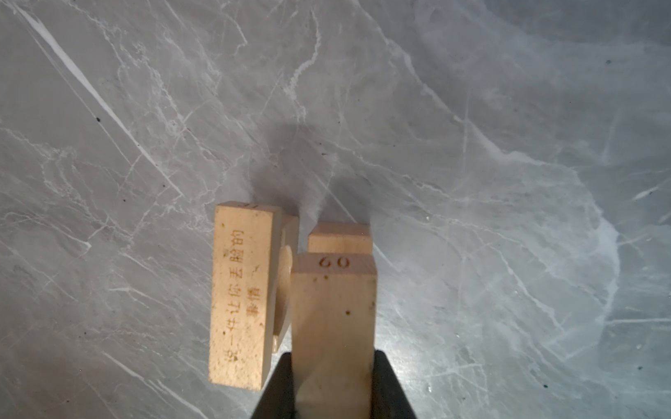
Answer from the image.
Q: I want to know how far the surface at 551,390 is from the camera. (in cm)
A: 16 cm
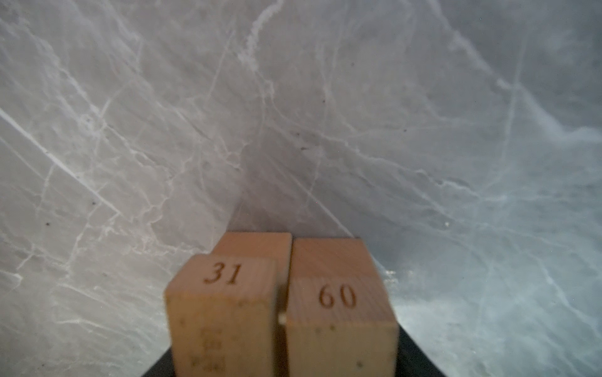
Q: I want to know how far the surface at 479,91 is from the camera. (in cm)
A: 7 cm
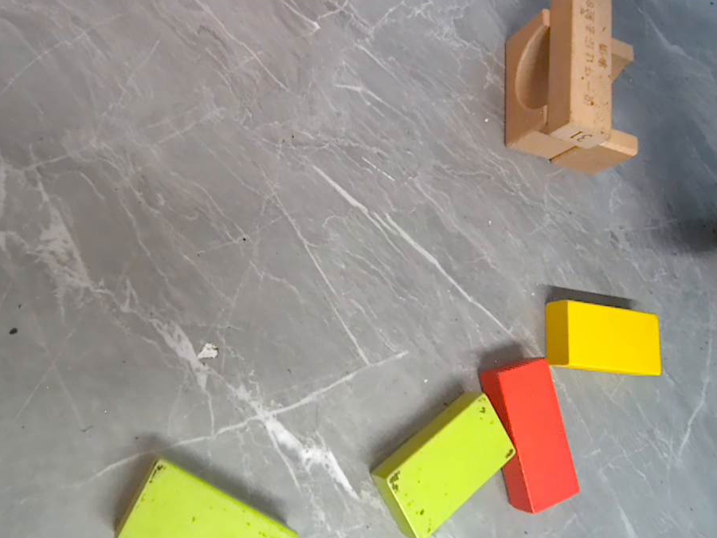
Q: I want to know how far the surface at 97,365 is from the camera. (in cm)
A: 19 cm
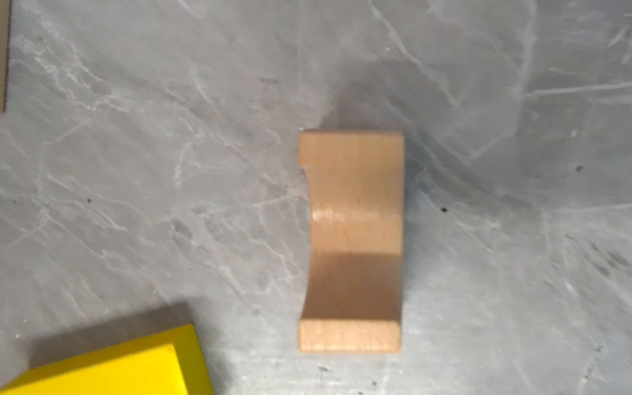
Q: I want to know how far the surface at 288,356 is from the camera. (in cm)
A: 17 cm
